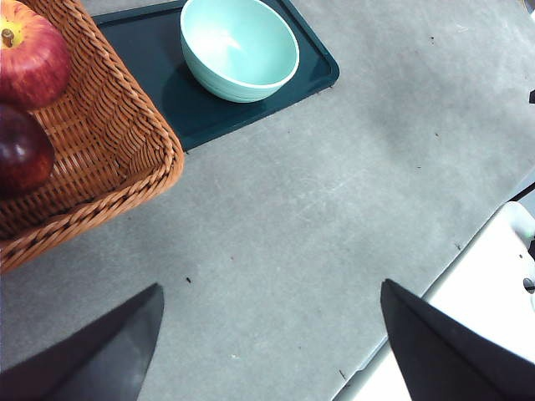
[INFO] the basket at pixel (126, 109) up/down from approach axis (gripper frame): 1.3 in up
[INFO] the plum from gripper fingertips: 8.4 in
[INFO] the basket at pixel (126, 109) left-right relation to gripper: Left
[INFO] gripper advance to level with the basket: 8.0 in
